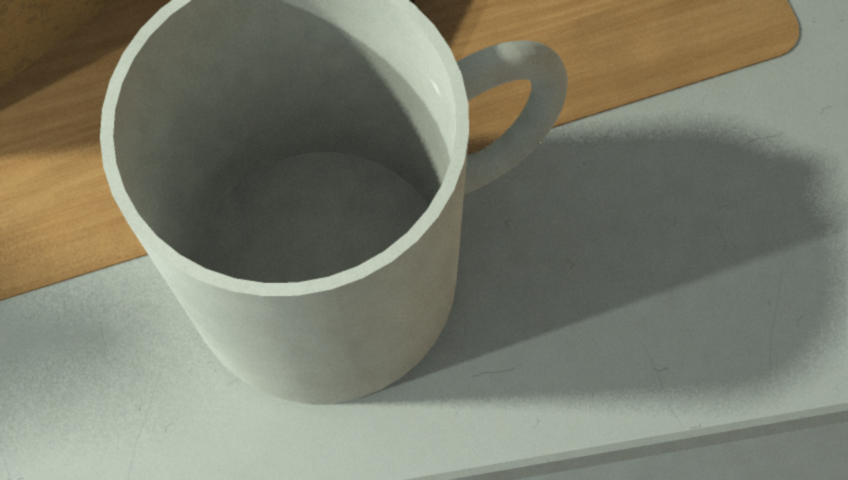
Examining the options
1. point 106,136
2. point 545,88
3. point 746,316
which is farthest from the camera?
point 746,316

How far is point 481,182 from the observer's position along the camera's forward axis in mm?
365

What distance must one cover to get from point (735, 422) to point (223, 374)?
15.7cm

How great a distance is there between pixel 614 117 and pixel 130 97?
0.574 feet

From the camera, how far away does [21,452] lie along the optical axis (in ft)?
1.203

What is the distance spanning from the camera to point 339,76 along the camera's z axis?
0.343 meters

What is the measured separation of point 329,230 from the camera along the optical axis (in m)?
0.385

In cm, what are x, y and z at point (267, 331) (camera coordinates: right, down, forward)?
(-3.8, 2.2, 29.5)

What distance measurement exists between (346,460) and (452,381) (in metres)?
0.040

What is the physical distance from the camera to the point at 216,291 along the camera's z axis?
0.890ft

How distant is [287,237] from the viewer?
38.4cm

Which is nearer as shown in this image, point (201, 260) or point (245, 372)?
point (245, 372)

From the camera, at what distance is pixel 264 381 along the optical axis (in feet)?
1.161

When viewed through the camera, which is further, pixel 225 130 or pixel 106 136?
pixel 225 130

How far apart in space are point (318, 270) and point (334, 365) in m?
0.058

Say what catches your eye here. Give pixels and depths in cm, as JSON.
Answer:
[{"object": "mug", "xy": [310, 177], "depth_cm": 39.1}]

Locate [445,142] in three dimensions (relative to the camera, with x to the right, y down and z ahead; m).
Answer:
(0.006, -0.026, 0.320)

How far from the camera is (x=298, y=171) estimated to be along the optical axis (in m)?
0.392
